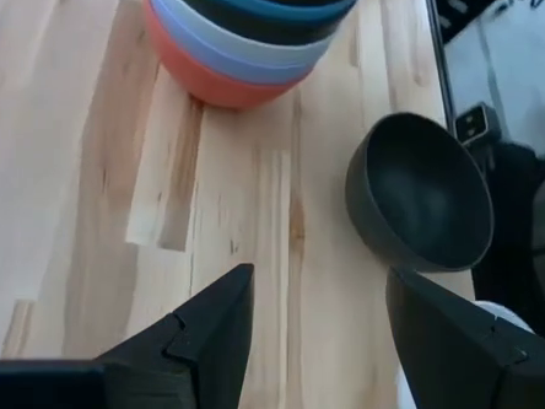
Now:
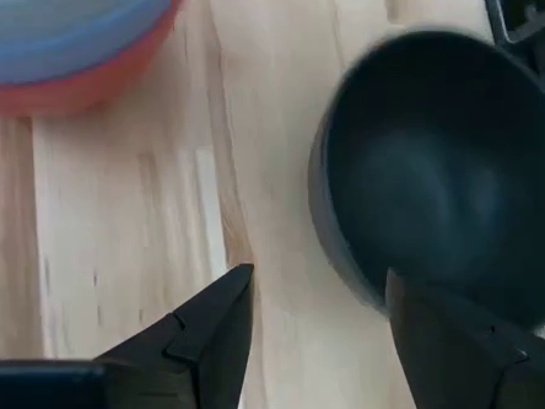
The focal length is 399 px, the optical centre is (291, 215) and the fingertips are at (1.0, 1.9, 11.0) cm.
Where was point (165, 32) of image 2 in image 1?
[287, 88]
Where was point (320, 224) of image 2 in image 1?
[353, 207]
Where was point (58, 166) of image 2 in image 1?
[211, 134]
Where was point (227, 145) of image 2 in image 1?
[298, 154]
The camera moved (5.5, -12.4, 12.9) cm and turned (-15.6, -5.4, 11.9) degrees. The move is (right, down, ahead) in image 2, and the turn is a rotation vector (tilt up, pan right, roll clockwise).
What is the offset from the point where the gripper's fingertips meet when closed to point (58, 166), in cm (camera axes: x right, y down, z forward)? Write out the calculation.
In image 1: (211, 134)
Lens distortion: small
With the camera's turn undone = (211, 134) rotated by (15.6, 5.4, -11.9) degrees = (216, 31)
Parallax in x = 216 − 58 = 158 px
Pixels from centre = 216 − 291 = -75 px
Depth = (focal length × move right − pixels from centre × move ahead) / parallax = (399 × 5.5 − (-75) × 12.9) / 158 = (2194.5 − (-967.5)) / 158 = 3162 / 158 = 20.0 cm
Right of the camera = (x − centre x) × depth / focal length = (58 − 291) × 20.0 / 399 = -11.7 cm
Down from the camera = (y − centre y) × depth / focal length = (166 − 215) × 20.0 / 399 = -2.5 cm
From the fingertips = (right, down, depth) − fingertips = (-11.7, -2.5, 20.0) − (1.0, 1.9, 11.0) = (-12.7, -4.4, 9.0) cm
Between the fingers? no
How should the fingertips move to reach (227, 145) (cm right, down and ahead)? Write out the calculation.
In image 1: (298, 154)
Lens distortion: small
With the camera's turn undone = (298, 154) rotated by (15.6, 5.4, -11.9) degrees = (312, 31)
Parallax in y = 31 − 145 = -114 px
Pixels from centre = 31 − 215 = -184 px
Depth = (focal length × move down − pixels from centre × move ahead) / parallax = (399 × (-12.4) − (-184) × 12.9) / (-114) = (-4947.6 − (-2373.6)) / (-114) = -2574 / (-114) = 22.6 cm
Right of the camera = (x − centre x) × depth / focal length = (227 − 291) × 22.6 / 399 = -3.6 cm
Down from the camera = (y − centre y) × depth / focal length = (145 − 215) × 22.6 / 399 = -4.0 cm
From the fingertips = (right, down, depth) − fingertips = (-3.6, -4.0, 22.6) − (1.0, 1.9, 11.0) = (-4.6, -5.9, 11.6) cm
Between the fingers? no
